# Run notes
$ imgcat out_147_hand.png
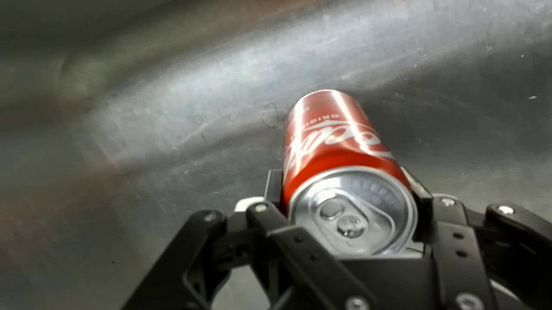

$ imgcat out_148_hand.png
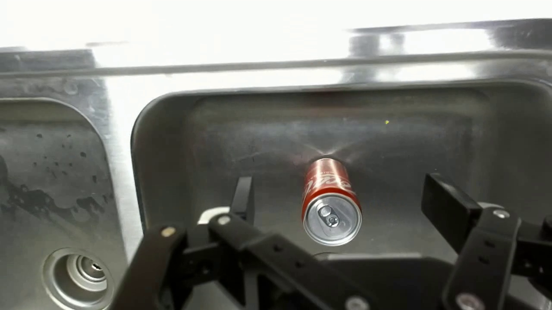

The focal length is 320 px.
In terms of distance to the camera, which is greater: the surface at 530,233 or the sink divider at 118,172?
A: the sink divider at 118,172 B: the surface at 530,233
A
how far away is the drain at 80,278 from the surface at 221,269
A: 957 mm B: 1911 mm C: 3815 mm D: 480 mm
D
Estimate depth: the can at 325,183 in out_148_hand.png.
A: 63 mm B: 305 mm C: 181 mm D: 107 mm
B
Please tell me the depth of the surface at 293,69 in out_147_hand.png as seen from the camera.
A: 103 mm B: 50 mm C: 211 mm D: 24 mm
C
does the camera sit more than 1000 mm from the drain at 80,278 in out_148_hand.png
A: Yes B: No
B
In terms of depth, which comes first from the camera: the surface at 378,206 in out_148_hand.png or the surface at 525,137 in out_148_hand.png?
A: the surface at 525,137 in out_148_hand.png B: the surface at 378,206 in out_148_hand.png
A
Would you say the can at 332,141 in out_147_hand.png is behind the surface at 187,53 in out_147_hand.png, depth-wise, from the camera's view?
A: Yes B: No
B
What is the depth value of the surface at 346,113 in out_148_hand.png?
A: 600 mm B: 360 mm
B
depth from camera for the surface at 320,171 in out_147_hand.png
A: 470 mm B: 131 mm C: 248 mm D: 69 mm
B
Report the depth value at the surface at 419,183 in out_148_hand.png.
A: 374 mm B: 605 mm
A
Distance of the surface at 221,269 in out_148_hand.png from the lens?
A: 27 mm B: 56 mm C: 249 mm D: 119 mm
D
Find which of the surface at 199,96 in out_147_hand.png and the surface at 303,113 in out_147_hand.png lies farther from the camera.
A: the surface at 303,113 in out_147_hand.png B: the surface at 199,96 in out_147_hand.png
B
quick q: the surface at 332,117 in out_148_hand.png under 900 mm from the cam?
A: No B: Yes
B
